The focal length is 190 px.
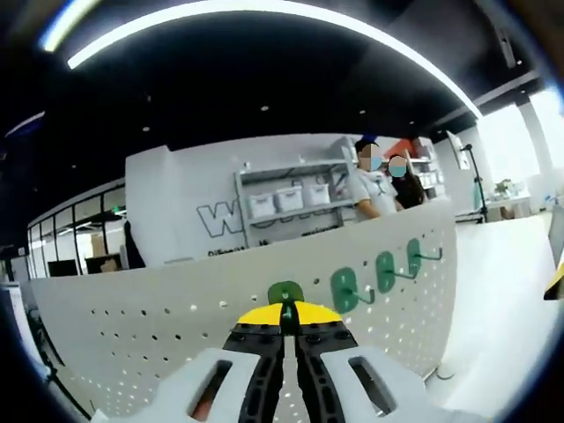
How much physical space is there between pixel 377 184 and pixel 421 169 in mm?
3093

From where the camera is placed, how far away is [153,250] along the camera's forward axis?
2.029 meters

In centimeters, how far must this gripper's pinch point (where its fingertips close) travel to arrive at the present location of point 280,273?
1.7

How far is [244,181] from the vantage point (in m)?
2.383

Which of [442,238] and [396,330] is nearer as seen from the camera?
[396,330]

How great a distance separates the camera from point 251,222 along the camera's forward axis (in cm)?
199.3

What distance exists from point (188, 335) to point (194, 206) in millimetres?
2600

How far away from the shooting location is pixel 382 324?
160 mm

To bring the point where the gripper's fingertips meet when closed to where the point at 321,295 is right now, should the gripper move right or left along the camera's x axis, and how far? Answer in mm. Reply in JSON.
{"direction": "right", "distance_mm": 33}

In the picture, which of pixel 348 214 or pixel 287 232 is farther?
pixel 348 214

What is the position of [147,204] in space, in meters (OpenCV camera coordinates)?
(-1.875, -0.150, 2.062)

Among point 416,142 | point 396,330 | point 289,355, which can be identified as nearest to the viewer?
point 289,355

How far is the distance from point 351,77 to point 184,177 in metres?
2.695

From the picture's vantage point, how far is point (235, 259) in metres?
0.134

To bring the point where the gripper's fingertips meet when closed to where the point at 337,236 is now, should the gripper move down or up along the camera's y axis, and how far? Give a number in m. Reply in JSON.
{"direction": "up", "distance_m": 0.033}

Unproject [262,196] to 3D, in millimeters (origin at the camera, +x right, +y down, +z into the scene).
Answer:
(-249, -219, 2058)

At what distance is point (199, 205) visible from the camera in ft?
8.019

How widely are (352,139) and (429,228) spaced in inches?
110.08

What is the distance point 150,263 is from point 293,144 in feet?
9.153

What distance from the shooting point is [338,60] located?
1.547 meters

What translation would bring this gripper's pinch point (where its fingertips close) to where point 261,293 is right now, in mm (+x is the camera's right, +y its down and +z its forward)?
(-16, 10, 11)

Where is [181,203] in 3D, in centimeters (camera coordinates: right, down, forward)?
(-145.0, -18.0, 236.3)

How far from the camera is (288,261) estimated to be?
0.469 ft

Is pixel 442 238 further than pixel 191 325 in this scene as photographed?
Yes

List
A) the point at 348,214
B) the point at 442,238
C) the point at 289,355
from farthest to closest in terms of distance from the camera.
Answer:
the point at 348,214 > the point at 442,238 > the point at 289,355

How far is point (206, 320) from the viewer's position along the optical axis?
0.123 meters

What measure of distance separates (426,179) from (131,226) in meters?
5.199
